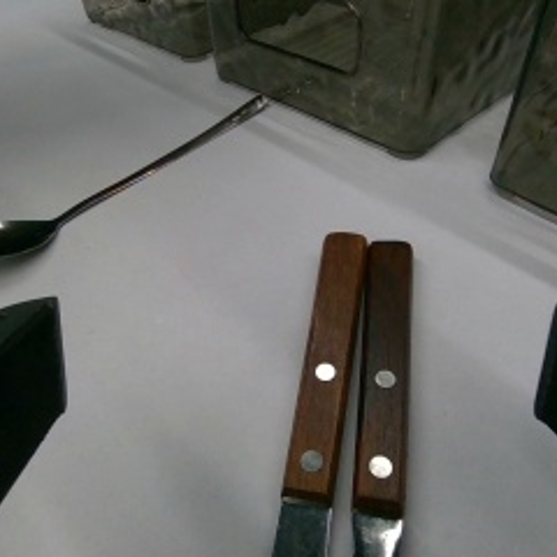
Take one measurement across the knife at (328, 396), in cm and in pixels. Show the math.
Physical size ~ 1.4 cm
Edges: (297, 392), (348, 399)
Size in pixels = sqrt((348 - 297)**2 + (399 - 392)**2) = 51 px
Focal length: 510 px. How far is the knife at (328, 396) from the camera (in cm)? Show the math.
Depth = focal length * physical size / size in pixels = 510 * 1.4 / 51 = 14.0 cm
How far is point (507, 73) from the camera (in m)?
0.245
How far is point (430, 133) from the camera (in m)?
0.226
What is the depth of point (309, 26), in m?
0.233
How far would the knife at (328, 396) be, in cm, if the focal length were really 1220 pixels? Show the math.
Depth = focal length * physical size / size in pixels = 1220 * 1.4 / 51 = 33.5 cm
